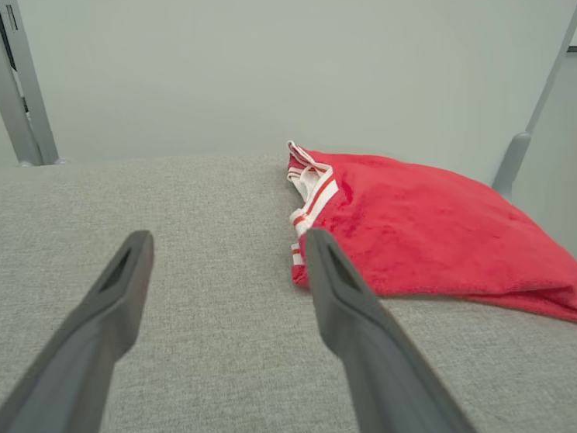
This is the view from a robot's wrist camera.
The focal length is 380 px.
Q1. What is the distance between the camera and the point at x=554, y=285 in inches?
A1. About 10.7 inches.

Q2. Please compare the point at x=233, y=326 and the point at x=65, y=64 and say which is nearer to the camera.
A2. It looks like the point at x=233, y=326 is nearer.

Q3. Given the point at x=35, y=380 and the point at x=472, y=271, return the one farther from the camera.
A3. The point at x=472, y=271 is further away.

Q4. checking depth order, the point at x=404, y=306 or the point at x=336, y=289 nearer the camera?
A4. The point at x=336, y=289 is the nearer one.

